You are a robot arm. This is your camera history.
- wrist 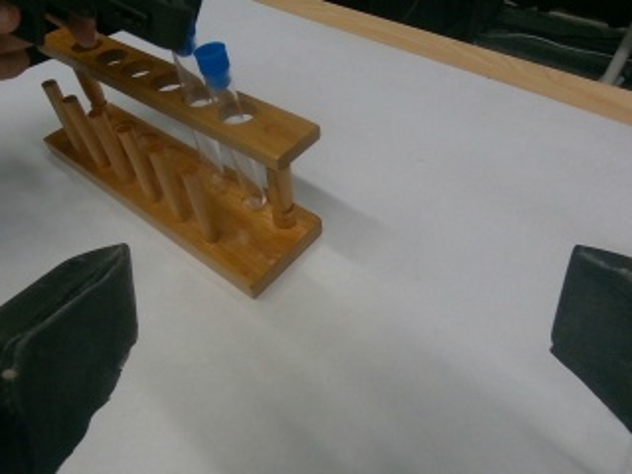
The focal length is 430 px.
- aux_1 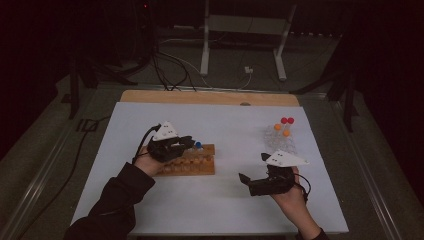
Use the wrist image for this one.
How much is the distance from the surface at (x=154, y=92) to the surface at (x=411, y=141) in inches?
8.0
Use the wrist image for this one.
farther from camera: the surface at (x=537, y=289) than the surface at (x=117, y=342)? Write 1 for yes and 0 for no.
1
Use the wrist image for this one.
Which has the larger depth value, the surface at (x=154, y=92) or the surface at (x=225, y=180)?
surface at (x=225, y=180)
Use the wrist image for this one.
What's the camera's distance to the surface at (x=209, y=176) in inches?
12.1
